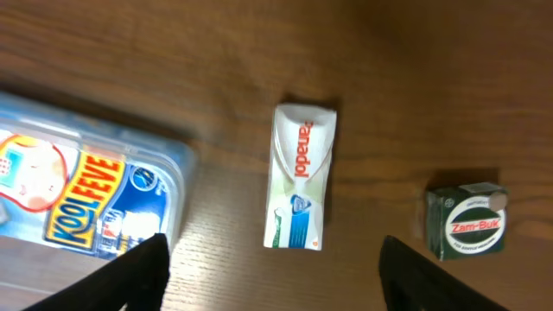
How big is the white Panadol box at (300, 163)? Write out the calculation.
True span: about 12.1 cm
Endpoints: (292, 247), (306, 106)
Span in the image = sqrt((306 - 292)^2 + (247 - 106)^2) = 142 px
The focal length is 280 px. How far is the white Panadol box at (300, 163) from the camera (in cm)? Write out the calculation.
Distance = focal length * true span / span in the image = 280 * 12.1 / 142 = 23.9 cm
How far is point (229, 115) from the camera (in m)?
0.247
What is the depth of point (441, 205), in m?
0.250
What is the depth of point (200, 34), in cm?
23.2
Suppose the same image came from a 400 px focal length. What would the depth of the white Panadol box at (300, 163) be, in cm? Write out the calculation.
Distance = focal length * true span / span in the image = 400 * 12.1 / 142 = 34.1 cm
